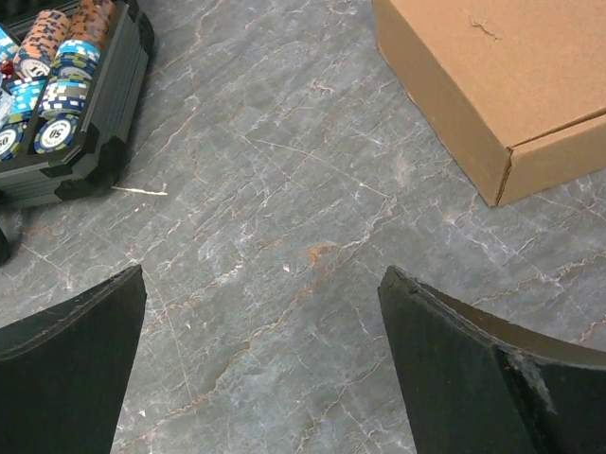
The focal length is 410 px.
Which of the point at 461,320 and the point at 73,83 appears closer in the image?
the point at 461,320

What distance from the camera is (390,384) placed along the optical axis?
0.695 feet

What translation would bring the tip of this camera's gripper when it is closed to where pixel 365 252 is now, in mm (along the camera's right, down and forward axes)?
(52, -2, 100)

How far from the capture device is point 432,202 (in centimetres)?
25.2

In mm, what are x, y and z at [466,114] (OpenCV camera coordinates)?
(86, -59, 225)

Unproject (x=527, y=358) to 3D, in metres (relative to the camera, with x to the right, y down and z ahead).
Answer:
(0.037, 0.022, 0.071)

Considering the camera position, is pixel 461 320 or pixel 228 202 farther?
pixel 228 202

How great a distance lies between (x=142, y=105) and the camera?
0.372 m

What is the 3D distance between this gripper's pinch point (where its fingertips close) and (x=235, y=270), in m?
0.121

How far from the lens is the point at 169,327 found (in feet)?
0.848

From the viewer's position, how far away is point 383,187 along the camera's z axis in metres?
0.265

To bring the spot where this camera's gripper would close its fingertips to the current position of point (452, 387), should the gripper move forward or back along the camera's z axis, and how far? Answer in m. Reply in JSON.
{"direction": "back", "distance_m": 0.053}

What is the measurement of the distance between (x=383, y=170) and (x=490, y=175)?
6.5cm

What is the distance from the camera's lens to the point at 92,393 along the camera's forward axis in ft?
0.323

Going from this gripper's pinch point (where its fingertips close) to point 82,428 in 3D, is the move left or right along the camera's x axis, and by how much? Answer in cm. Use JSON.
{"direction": "left", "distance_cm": 3.8}

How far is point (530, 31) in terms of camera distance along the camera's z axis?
0.227 metres

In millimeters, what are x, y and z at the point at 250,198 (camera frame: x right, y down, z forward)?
(-38, -20, 289)

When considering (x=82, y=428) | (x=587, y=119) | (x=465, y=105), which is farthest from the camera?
(x=465, y=105)

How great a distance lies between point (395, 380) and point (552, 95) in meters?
0.159

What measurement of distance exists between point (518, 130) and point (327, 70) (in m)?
0.169

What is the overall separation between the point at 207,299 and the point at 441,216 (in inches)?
6.00

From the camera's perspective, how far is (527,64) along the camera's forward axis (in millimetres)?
218

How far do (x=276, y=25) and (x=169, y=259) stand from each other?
0.776 feet

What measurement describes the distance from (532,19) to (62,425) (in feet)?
0.905

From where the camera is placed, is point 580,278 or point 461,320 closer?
point 461,320

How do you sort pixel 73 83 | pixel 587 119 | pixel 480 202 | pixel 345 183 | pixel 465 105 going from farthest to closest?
pixel 73 83
pixel 345 183
pixel 480 202
pixel 465 105
pixel 587 119

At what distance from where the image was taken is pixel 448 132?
25.5 cm
